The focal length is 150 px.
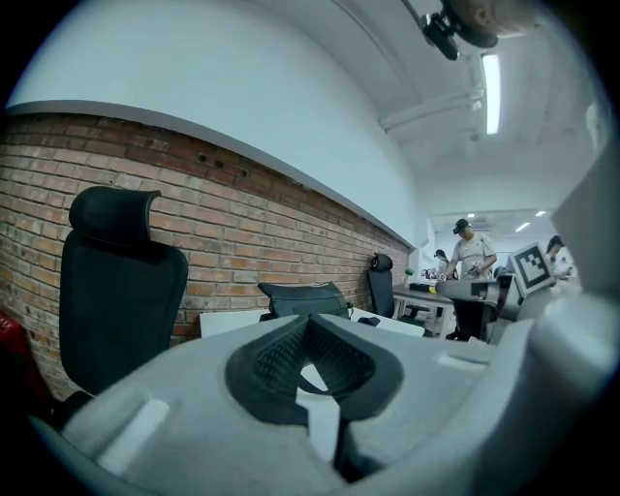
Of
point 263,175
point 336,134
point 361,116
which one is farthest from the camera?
point 361,116

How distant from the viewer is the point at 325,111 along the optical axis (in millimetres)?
740

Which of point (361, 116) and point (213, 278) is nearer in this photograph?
point (213, 278)

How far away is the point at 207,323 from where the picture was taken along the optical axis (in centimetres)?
43.2

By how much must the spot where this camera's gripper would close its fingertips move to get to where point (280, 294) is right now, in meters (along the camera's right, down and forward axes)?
(-0.081, 0.069, 0.248)

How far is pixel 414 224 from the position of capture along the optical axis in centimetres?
216.9

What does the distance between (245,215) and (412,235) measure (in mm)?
2427

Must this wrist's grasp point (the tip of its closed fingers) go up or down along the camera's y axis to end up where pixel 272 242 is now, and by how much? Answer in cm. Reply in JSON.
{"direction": "up", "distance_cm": 6.9}

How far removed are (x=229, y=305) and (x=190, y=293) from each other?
169mm

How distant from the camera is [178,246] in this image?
43.6cm

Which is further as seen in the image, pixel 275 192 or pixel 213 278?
pixel 275 192

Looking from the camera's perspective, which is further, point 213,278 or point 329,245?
point 329,245

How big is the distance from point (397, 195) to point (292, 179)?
1.449 m

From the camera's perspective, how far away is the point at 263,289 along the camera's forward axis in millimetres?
349

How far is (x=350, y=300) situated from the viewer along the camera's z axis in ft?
3.733

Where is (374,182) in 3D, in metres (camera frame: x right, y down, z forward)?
(0.557, -0.541, 1.131)

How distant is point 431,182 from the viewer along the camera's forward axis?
2.330 metres

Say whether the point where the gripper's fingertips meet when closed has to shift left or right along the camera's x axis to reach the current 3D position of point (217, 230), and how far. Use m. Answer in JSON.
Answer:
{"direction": "left", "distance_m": 0.377}

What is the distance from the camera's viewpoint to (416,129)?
1571mm

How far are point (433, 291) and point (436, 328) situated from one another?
141.0 centimetres

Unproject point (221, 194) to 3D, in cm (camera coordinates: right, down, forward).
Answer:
(-36.3, -21.4, 53.5)

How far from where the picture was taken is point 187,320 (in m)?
0.440

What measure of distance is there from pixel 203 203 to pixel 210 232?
119 mm

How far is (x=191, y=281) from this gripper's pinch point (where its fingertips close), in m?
0.585

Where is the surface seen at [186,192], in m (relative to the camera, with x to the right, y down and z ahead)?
(-0.470, -0.206, 0.445)

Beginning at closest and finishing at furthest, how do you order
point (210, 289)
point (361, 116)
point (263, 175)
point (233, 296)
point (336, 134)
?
point (210, 289) < point (233, 296) < point (263, 175) < point (336, 134) < point (361, 116)

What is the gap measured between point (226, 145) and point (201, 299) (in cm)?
62.3
